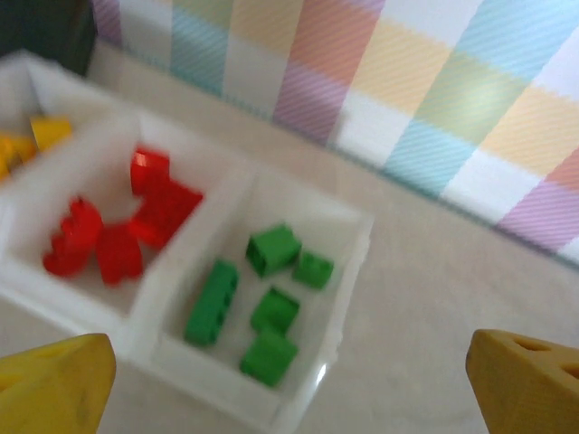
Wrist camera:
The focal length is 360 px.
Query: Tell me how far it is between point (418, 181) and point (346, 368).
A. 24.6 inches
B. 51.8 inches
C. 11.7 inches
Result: C
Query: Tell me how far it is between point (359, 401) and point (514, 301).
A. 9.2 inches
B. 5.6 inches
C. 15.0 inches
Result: A
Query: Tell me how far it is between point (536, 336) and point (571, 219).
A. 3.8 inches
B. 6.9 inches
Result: B
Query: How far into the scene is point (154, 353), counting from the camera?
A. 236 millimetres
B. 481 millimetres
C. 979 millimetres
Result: A
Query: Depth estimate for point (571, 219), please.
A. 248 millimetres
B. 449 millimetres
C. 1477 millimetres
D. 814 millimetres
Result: B
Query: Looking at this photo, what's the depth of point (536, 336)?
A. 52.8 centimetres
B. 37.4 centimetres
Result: B
